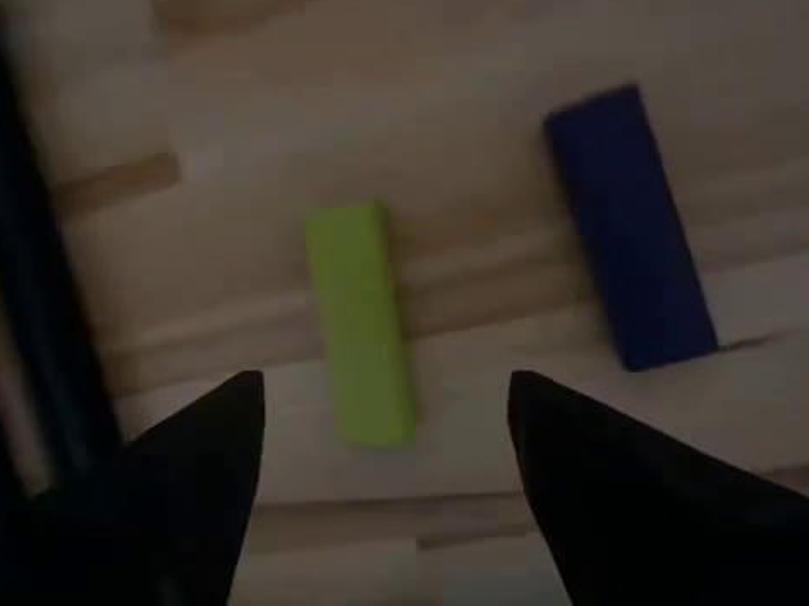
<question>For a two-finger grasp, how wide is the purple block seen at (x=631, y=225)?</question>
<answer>25 millimetres</answer>
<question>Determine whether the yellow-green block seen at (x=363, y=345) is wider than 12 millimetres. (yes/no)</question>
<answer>yes</answer>
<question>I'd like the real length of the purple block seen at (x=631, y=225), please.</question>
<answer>74 millimetres</answer>
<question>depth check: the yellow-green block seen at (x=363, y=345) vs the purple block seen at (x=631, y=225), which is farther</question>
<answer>the yellow-green block</answer>
